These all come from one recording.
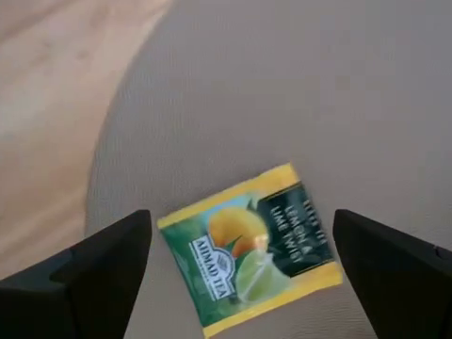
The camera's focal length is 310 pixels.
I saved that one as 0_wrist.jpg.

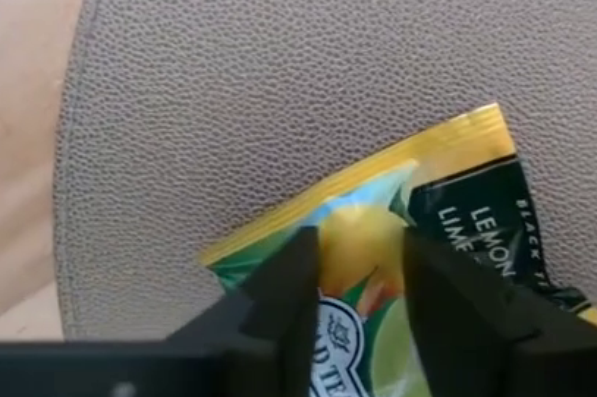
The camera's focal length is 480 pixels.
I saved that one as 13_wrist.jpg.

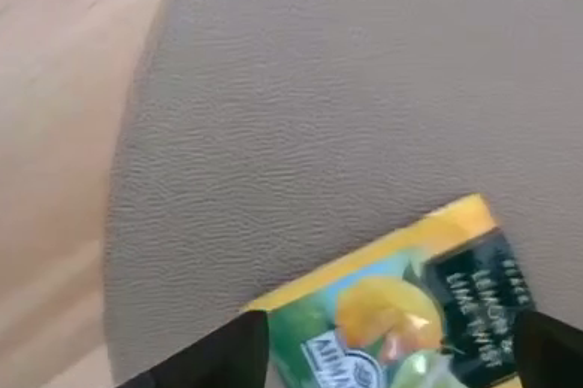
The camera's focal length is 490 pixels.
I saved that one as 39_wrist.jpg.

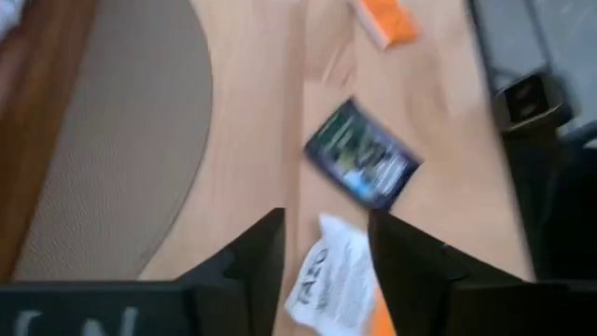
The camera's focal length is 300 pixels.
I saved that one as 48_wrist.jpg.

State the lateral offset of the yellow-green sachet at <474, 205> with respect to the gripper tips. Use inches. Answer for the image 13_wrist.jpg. Right: 0.9 inches.
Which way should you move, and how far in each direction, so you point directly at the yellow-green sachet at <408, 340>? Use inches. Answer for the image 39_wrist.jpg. Right: 0.2 inches; down: 0.6 inches.
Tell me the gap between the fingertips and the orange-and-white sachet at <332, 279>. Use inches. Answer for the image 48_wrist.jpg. Approx. 3.2 inches.
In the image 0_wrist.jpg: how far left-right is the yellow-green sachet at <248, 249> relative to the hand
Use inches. Right: 0.2 inches.
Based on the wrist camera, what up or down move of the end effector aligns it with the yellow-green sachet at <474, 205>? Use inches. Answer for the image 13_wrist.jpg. Up: 0.5 inches.
